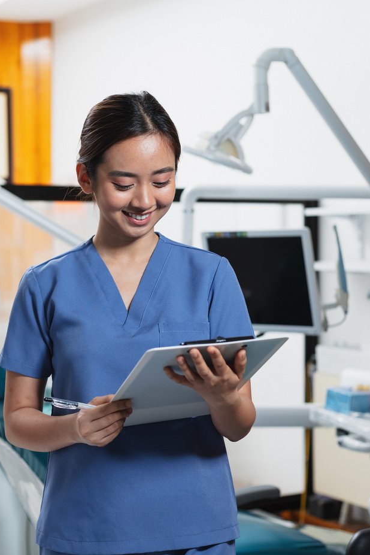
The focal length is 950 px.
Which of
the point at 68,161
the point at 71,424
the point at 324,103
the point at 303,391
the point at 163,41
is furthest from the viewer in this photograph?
the point at 68,161

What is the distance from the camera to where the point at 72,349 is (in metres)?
1.17

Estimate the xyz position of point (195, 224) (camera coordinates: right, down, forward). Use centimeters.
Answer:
(4, -21, 367)

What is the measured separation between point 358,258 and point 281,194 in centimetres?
100

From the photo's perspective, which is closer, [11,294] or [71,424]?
[71,424]

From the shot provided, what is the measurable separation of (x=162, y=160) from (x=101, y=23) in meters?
4.41

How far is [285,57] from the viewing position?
2528 mm

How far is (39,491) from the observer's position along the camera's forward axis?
85.9 inches

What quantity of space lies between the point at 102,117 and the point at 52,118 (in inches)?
195

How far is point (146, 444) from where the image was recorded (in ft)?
3.86

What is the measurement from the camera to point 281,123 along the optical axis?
13.0ft

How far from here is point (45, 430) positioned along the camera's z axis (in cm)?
116

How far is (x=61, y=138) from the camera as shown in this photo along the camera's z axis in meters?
5.88

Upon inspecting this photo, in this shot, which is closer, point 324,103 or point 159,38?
point 324,103

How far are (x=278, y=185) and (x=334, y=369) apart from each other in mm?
1060

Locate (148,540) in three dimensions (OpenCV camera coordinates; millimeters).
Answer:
(-44, 318, 1147)

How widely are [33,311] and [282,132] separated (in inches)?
114

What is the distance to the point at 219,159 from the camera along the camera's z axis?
253 centimetres

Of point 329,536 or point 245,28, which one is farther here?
point 245,28

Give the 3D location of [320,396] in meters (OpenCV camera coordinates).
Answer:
(0.49, 0.43, 3.47)

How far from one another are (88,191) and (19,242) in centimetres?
194

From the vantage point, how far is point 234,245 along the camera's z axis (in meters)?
2.82

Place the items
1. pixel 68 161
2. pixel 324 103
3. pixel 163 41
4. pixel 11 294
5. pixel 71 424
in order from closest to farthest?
pixel 71 424
pixel 324 103
pixel 11 294
pixel 163 41
pixel 68 161
